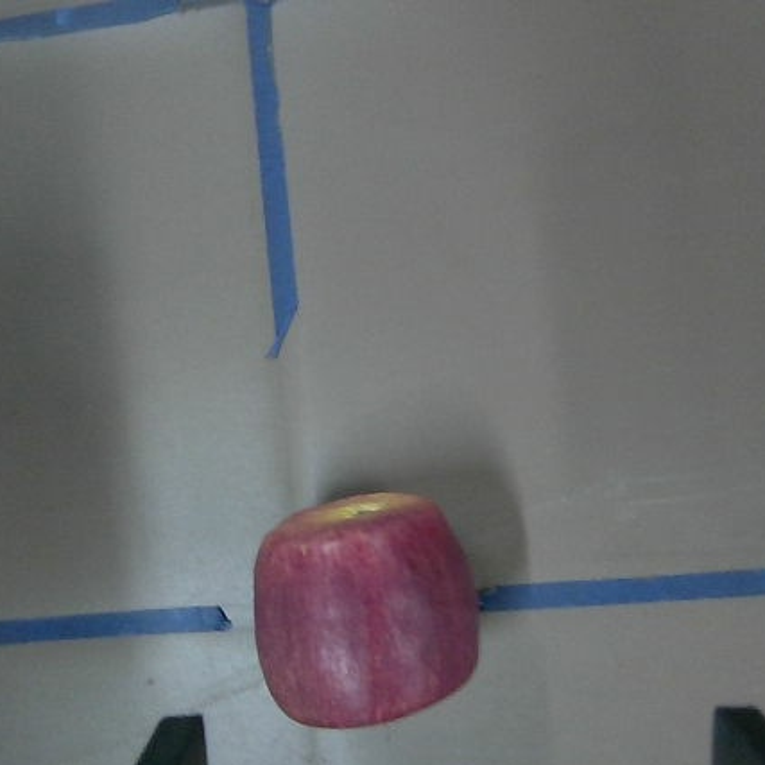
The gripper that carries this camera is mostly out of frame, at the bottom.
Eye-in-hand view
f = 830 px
Measured from the fingertips, the apple is 10 cm away.
